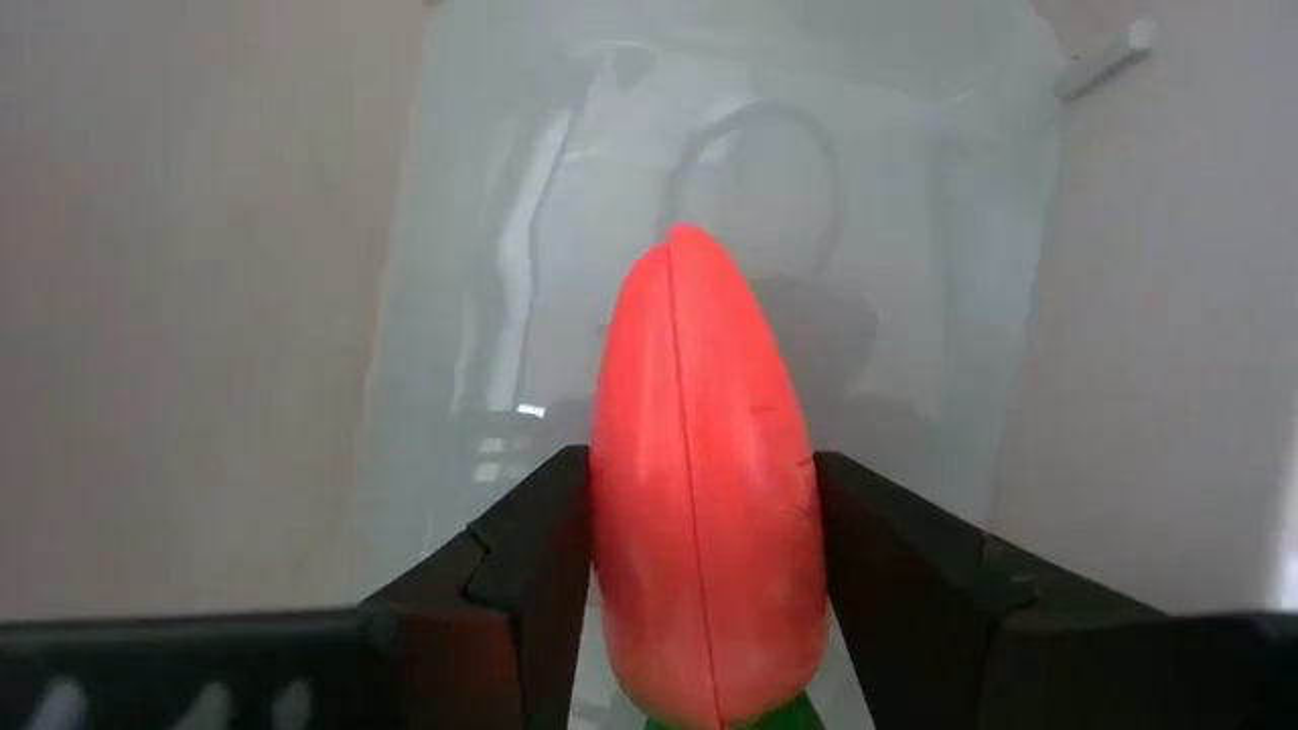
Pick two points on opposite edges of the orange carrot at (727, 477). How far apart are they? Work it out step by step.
Physical size ≈ 3.2 cm
Edges: (592, 487), (814, 471)
Size in the image = √((814 - 592)² + (487 - 471)²) = 223 px
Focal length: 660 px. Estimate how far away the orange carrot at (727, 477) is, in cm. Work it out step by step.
Distance from the camera = focal length · physical size / size in the image = 660 · 3.2 / 223 = 9.5 cm
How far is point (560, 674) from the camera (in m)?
0.081
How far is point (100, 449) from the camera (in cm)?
13.6
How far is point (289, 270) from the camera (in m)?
0.133
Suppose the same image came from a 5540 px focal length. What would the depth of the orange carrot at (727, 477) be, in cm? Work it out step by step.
Distance from the camera = focal length · physical size / size in the image = 5540 · 3.2 / 223 = 79.5 cm
